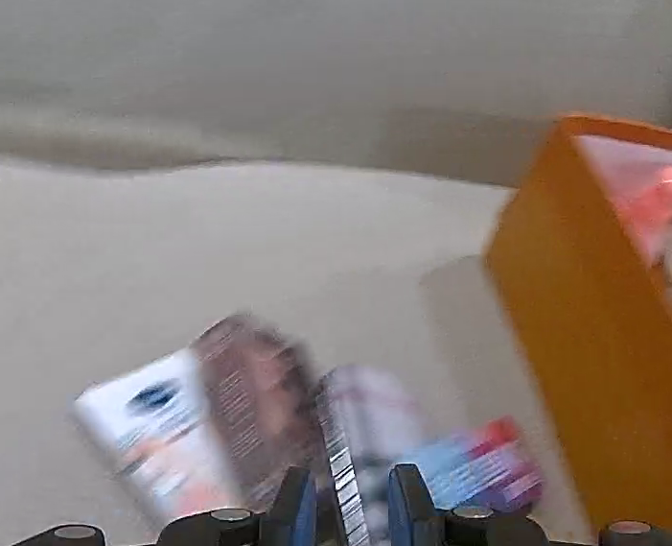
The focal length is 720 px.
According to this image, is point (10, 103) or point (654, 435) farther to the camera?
point (10, 103)

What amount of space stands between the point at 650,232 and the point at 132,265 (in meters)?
0.30

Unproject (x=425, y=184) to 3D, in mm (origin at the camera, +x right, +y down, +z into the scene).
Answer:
(63, -63, 507)

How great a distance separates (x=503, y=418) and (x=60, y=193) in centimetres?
29.6

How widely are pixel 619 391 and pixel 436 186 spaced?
0.23m

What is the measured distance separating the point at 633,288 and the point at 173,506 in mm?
233

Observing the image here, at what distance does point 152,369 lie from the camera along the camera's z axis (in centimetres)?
32.8

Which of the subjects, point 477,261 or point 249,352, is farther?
point 477,261

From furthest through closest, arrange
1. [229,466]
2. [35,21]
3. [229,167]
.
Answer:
[229,167]
[35,21]
[229,466]

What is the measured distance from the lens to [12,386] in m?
0.33

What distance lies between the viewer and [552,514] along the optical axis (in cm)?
34.7

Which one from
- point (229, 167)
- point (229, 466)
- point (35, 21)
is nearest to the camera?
point (229, 466)

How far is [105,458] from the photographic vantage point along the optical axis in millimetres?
314

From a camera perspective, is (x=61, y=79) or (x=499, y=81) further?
(x=499, y=81)

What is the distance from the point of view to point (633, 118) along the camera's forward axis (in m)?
0.55

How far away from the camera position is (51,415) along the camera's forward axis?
320 mm

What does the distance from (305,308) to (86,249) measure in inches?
5.13

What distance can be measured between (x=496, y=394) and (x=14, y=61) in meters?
0.36

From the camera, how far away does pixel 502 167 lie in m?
0.55

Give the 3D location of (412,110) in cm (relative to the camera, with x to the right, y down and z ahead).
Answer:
(5.4, -11.6, 50.5)

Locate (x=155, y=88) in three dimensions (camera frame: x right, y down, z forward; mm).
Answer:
(-118, -122, 452)

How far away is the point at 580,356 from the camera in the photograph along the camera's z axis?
365mm

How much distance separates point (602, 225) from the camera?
0.35 metres
